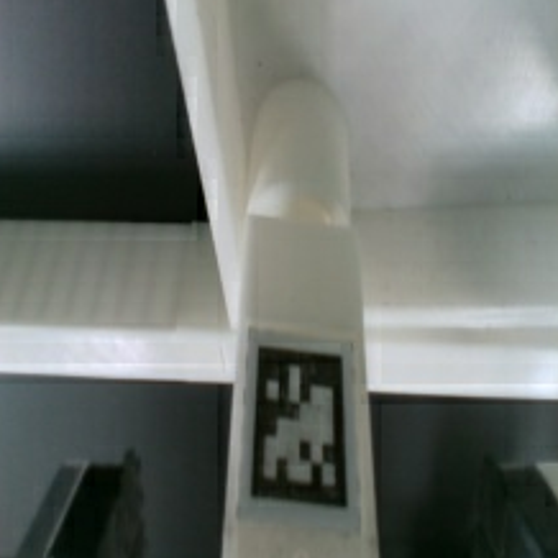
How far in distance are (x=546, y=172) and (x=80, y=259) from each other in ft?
0.577

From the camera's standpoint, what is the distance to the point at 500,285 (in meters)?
0.140

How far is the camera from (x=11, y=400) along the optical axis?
252 millimetres

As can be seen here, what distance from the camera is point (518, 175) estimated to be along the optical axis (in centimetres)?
14.2

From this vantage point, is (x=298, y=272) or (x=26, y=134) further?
(x=26, y=134)

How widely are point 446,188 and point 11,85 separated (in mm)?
154

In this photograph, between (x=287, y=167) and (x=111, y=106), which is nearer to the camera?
(x=287, y=167)

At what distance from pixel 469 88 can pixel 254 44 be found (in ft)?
0.223

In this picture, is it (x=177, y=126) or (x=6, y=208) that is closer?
(x=177, y=126)

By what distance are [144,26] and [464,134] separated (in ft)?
0.347

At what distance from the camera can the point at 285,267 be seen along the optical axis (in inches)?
4.20

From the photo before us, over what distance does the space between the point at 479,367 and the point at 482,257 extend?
0.023 metres

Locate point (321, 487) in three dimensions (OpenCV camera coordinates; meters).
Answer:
(0.009, 0.026, 0.090)

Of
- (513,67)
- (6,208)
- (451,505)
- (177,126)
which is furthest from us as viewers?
(451,505)

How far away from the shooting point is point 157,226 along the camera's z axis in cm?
16.8

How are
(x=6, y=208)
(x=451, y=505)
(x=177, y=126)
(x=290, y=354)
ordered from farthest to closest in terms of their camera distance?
(x=451, y=505) → (x=6, y=208) → (x=177, y=126) → (x=290, y=354)

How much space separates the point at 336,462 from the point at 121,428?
0.206 m

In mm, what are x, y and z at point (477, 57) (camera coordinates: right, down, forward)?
(60, -38, 122)

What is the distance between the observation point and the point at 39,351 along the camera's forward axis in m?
0.160

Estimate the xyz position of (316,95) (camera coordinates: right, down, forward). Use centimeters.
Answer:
(1.2, -3.3, 12.8)

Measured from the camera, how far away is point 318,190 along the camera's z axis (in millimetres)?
117

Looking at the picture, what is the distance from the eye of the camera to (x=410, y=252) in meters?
0.146

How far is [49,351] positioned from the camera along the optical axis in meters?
0.160
